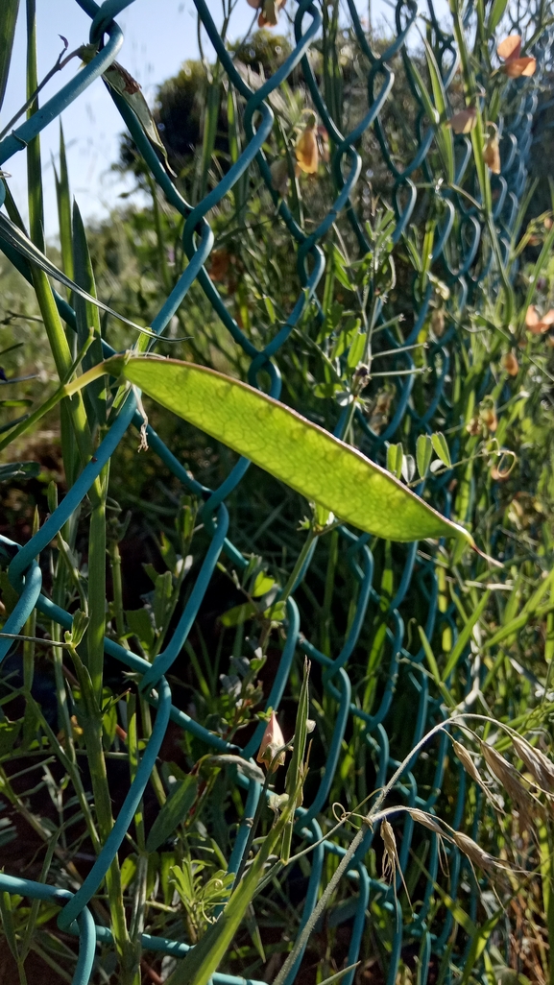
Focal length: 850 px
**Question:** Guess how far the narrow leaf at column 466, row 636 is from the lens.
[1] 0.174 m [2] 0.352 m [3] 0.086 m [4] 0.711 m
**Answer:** [2] 0.352 m

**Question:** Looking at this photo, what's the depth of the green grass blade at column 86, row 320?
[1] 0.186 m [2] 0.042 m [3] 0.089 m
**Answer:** [1] 0.186 m

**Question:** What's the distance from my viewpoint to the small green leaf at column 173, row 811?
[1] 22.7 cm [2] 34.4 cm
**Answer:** [1] 22.7 cm

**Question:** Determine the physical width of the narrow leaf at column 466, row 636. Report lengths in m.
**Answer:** 0.004 m

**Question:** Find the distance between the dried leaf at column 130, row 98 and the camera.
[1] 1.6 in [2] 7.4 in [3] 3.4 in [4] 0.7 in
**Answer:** [2] 7.4 in

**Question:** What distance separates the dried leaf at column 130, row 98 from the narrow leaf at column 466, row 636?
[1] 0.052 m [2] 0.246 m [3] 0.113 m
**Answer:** [2] 0.246 m

